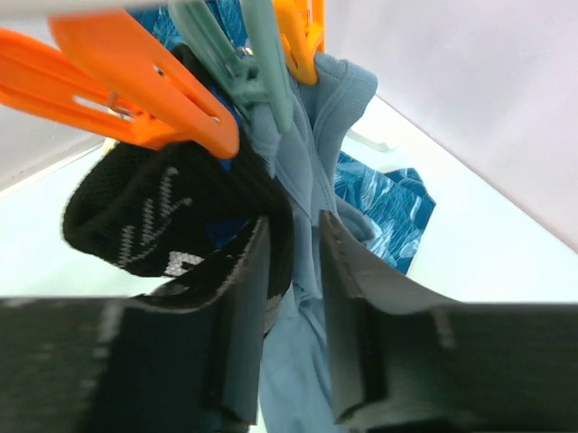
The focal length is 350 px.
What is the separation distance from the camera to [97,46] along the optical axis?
0.070 meters

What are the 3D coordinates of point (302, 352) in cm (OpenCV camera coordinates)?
(-0.4, 15.0, 34.7)

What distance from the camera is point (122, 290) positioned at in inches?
15.92

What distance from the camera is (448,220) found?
50.4cm

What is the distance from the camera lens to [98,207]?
103 mm

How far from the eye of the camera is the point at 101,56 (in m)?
0.071

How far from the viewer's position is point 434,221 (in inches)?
19.73

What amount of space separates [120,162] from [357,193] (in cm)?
40.9

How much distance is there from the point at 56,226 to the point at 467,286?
56.5 centimetres

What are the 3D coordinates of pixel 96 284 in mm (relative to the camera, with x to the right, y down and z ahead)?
(-265, 96, 406)

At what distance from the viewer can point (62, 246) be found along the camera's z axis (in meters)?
0.430

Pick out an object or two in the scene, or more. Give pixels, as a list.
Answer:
- teal clip [245, 54]
- orange clip [145, 81]

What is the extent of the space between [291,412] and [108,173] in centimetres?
30.6

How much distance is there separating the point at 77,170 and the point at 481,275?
0.614 m

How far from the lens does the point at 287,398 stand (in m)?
0.326
